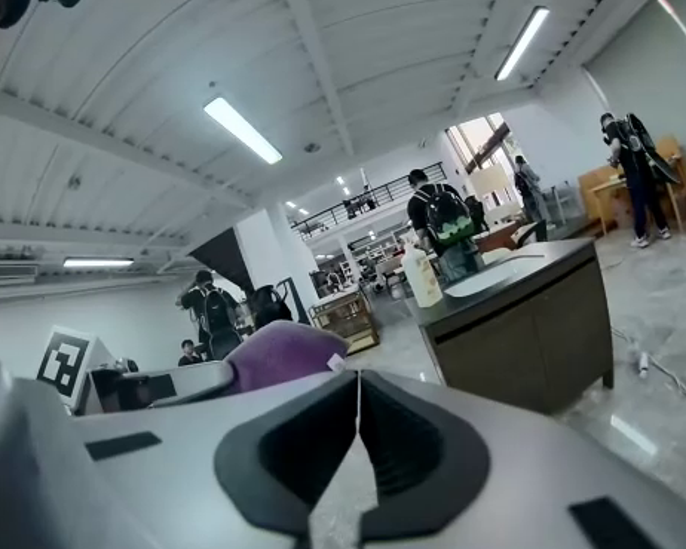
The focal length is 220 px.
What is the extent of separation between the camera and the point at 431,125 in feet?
10.496

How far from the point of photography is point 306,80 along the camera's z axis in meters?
1.821

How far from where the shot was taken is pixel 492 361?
2.303 feet

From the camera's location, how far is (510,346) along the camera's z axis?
27.18 inches

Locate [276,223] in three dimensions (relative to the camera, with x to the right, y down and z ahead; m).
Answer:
(-1.139, -0.871, 3.720)

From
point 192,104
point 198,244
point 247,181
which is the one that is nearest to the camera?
point 192,104

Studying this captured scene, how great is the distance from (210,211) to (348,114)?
2868 millimetres

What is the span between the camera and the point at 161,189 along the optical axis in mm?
2427

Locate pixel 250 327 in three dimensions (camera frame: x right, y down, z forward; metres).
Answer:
(-1.704, 0.973, 3.944)

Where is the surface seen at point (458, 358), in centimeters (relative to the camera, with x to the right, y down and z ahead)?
(40.5, 30.3, 71.6)

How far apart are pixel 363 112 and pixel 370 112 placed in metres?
0.098

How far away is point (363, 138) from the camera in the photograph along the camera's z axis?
3.332 m

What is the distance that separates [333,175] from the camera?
3.541 m

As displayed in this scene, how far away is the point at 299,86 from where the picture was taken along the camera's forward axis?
1874mm

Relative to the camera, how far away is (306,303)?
11.912 feet

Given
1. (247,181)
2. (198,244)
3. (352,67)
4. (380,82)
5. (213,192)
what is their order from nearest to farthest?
1. (352,67)
2. (380,82)
3. (213,192)
4. (247,181)
5. (198,244)

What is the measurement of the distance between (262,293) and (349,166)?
9.167 ft

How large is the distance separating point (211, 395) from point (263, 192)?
13.316ft

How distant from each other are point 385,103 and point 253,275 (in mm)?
3638

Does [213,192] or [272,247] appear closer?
[213,192]

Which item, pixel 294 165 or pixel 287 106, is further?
pixel 294 165

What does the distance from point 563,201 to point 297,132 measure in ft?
15.906

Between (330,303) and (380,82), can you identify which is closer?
(380,82)
